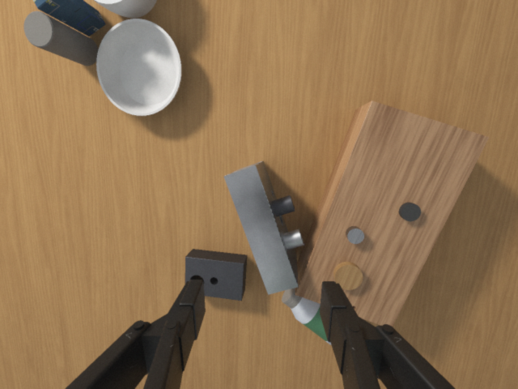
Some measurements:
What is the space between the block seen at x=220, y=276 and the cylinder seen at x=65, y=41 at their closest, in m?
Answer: 0.272
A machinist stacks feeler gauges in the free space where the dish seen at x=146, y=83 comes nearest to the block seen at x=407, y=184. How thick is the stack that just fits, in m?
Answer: 0.203
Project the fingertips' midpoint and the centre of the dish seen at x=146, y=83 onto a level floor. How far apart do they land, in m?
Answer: 0.241
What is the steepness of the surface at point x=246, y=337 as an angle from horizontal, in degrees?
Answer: 0
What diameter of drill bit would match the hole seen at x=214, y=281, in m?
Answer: 0.011
